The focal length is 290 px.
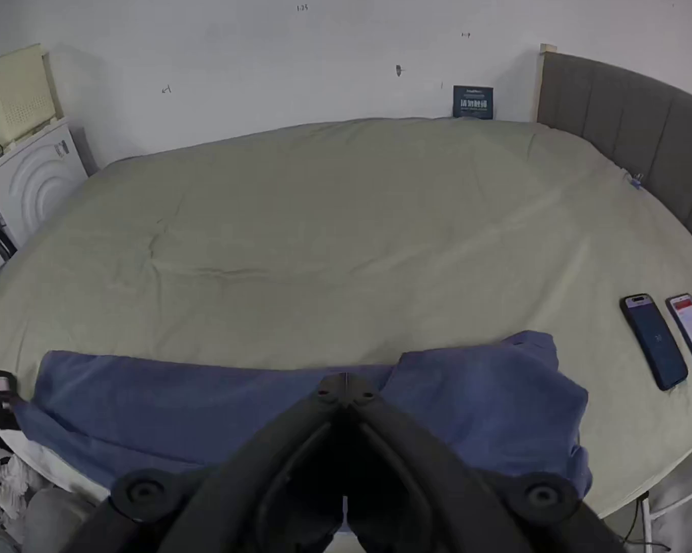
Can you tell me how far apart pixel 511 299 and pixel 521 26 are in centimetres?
116.0

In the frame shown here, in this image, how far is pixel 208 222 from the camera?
0.50 m

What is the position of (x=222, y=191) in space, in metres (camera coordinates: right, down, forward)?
(-0.285, -0.191, 0.601)

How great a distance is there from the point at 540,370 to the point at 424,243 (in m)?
0.26

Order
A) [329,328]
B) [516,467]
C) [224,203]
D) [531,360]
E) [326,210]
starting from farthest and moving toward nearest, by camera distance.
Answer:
[224,203]
[326,210]
[329,328]
[531,360]
[516,467]

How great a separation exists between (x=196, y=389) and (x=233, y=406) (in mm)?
48

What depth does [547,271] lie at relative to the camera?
1.127 feet

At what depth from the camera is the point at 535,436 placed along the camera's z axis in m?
0.16

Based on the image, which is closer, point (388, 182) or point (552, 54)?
point (388, 182)

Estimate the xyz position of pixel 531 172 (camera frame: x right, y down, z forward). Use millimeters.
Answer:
(417, -226, 532)

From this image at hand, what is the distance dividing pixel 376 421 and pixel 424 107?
118.9 cm

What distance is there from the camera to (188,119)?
1.00 metres

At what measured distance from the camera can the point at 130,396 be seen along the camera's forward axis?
248 millimetres

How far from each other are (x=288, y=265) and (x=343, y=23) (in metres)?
0.96

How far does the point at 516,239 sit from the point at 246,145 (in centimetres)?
84.9

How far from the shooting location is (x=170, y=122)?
3.296 feet

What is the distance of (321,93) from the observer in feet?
3.13

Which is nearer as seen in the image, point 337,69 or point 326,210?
point 326,210

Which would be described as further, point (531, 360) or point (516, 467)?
point (531, 360)

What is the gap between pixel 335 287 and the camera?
36.6 cm

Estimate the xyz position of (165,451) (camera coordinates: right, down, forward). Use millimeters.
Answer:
(-170, 170, 208)

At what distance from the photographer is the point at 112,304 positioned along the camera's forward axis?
14.50 inches

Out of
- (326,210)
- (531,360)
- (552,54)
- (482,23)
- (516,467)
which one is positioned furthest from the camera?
(482,23)
